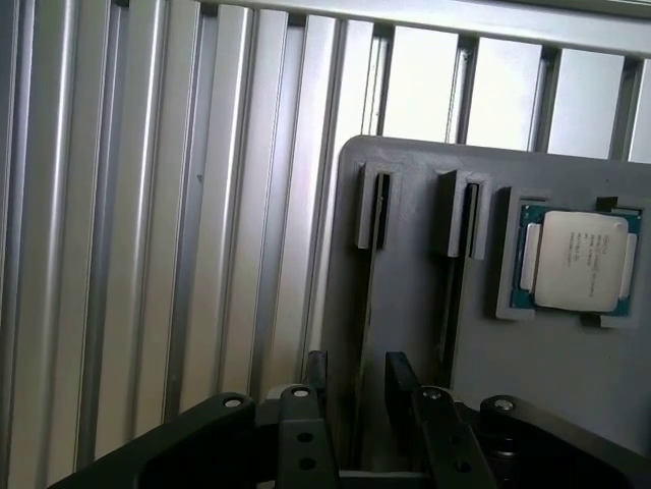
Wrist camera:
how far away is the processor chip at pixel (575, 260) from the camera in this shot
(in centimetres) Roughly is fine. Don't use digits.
seventeen centimetres
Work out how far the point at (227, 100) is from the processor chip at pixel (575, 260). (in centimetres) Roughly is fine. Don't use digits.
seventeen centimetres
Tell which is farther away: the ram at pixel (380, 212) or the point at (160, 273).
the point at (160, 273)
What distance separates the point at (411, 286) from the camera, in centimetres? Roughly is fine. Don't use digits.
eighteen centimetres
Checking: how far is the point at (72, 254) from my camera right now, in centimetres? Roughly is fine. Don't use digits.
nineteen centimetres
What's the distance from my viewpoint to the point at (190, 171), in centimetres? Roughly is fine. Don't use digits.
nineteen centimetres
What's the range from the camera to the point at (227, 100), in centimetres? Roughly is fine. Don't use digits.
nineteen centimetres
